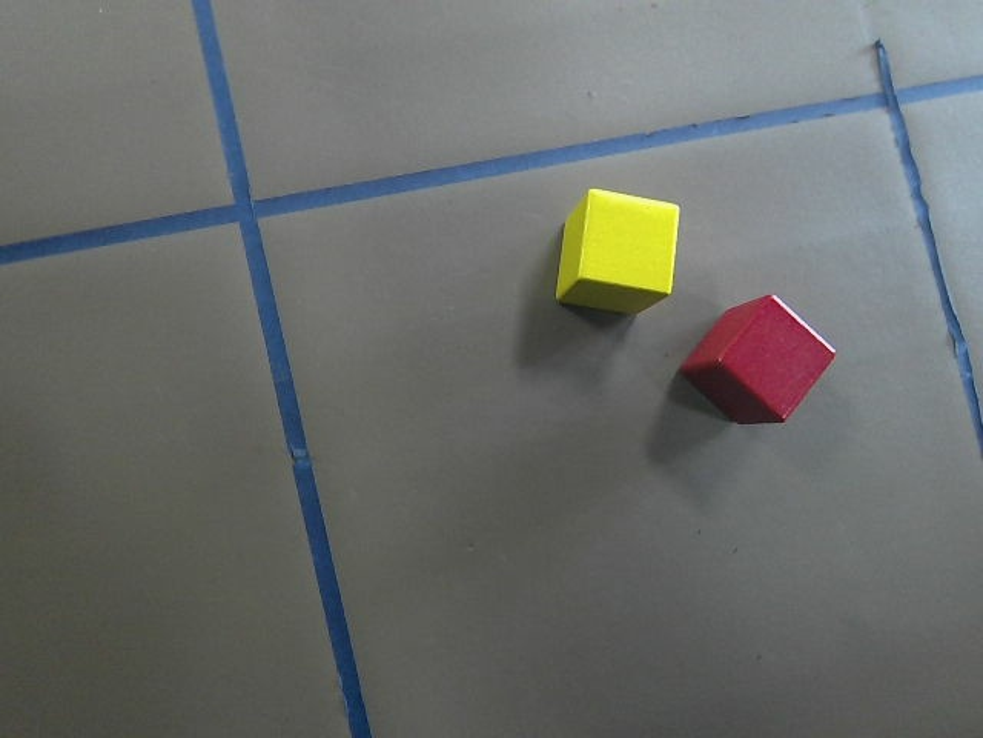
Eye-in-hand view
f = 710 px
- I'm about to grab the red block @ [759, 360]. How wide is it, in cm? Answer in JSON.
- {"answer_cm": 6.4}
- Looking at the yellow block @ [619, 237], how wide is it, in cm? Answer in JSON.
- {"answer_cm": 6.1}
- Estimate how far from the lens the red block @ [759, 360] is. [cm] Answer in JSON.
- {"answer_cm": 36.7}
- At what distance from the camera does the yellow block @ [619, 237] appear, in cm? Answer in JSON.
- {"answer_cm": 36.3}
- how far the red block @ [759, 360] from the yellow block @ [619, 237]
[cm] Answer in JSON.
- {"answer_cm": 9.6}
